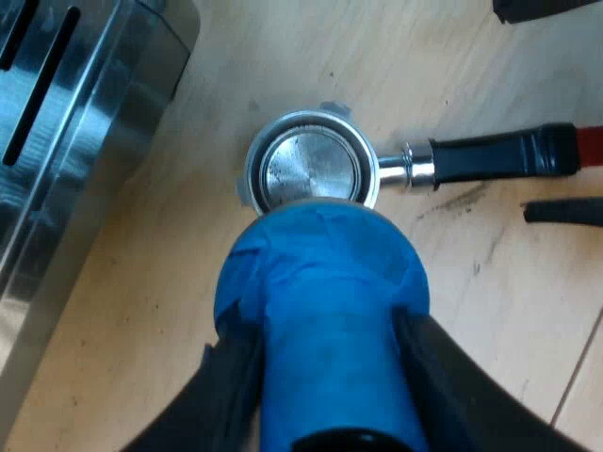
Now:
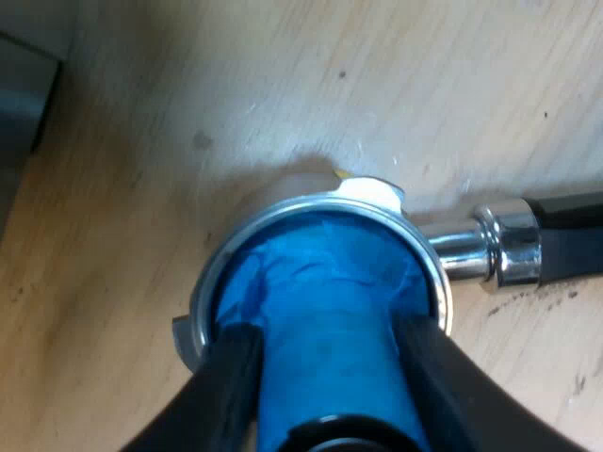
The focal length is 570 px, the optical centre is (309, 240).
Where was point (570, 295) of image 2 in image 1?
[466, 210]
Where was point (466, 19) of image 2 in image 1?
[399, 49]
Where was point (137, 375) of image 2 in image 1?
[209, 237]
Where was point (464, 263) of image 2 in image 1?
[393, 173]
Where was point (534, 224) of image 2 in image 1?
[432, 151]
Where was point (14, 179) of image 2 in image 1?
[155, 119]
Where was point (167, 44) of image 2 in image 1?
[239, 55]
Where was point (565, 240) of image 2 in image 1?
[450, 160]
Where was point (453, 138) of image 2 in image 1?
[393, 113]
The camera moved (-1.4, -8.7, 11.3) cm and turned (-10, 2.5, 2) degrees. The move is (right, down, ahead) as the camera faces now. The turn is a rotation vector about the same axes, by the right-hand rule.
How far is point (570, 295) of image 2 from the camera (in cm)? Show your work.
In image 1: (466, 210)
Lens distortion: small
Corrected for the turn = (466, 210) rotated by (10, -2.5, -2) degrees = (440, 104)
Disparity in y = 104 - 295 = -191 px
Pixels from centre = 104 - 240 = -136 px
Depth = (focal length * move down - pixels from centre * move ahead) / disparity = (570 * (-8.7) - (-136) * 11.3) / (-191) = (-4959 - (-1536.8)) / (-191) = -3422.2 / (-191) = 17.9 cm
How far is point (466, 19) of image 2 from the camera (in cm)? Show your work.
In image 1: (399, 49)
Lens distortion: small
Corrected for the turn = (399, 49) rotated by (10, -2.5, -2) degrees = (371, -71)
Disparity in x = 371 - 466 = -95 px
Pixels from centre = 371 - 309 = 62 px
Depth = (focal length * move right - pixels from centre * move ahead) / disparity = (570 * (-1.4) - 62 * 11.3) / (-95) = (-798 - 700.6) / (-95) = -1498.6 / (-95) = 15.8 cm
